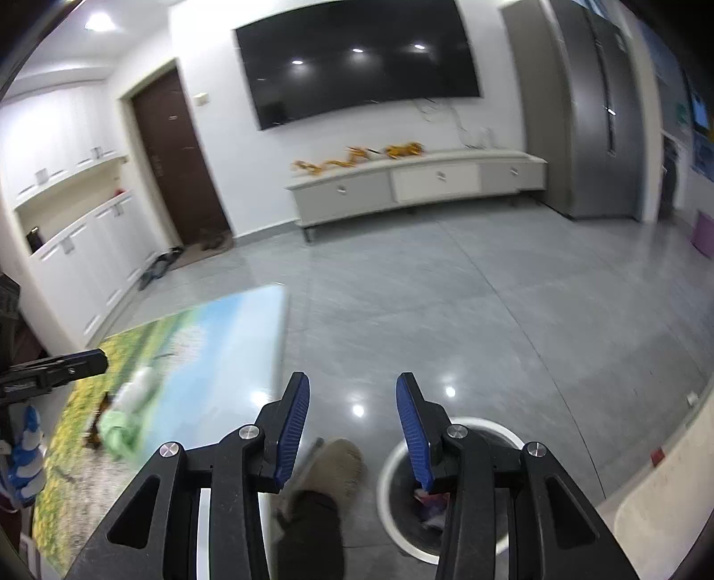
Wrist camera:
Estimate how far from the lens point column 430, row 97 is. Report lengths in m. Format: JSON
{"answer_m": 1.39}

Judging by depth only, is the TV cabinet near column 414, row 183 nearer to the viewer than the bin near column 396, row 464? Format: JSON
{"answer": false}

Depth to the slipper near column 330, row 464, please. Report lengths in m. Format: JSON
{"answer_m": 0.56}

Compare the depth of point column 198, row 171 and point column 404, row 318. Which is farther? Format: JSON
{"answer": "point column 198, row 171"}

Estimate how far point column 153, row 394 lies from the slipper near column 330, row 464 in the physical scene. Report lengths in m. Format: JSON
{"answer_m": 0.42}

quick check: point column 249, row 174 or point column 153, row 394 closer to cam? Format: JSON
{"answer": "point column 153, row 394"}

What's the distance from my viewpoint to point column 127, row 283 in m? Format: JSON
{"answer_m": 1.89}

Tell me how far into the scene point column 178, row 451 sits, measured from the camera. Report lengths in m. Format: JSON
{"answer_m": 0.06}

